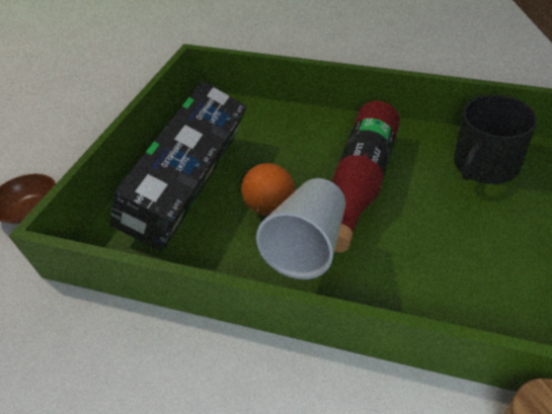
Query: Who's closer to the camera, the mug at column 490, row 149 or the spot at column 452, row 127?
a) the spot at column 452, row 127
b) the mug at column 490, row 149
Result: b) the mug at column 490, row 149
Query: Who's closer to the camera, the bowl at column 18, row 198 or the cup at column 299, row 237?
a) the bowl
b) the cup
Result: b) the cup
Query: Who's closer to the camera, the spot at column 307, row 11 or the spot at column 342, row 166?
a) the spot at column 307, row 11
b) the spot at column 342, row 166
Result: b) the spot at column 342, row 166
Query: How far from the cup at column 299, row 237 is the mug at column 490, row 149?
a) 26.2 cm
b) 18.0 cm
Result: a) 26.2 cm
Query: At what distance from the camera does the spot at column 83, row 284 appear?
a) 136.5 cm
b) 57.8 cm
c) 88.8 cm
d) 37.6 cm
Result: b) 57.8 cm
